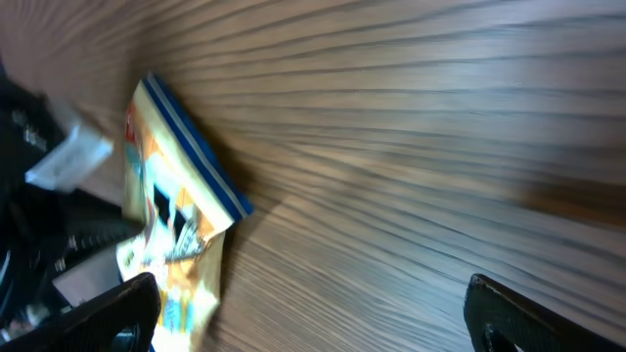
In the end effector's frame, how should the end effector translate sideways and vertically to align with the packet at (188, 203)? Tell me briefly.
Go 7.6 cm left and 2.7 cm down.
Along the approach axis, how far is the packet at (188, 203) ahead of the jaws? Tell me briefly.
Approximately 9.9 cm.
